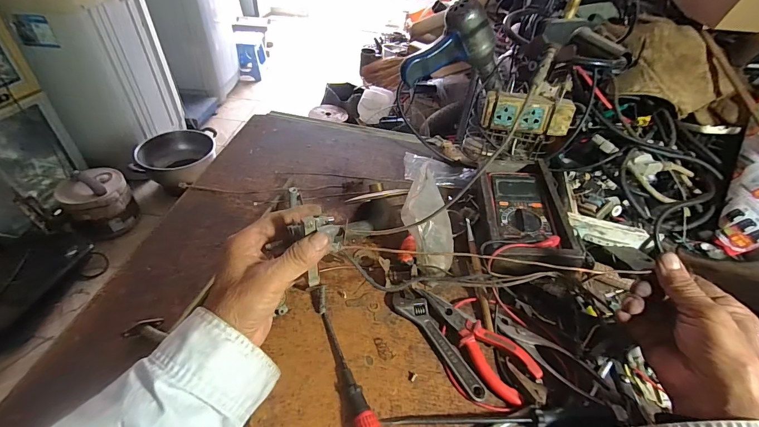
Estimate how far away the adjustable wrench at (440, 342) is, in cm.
39.6
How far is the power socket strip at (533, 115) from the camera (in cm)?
57.4
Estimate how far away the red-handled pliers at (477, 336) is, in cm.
40.2
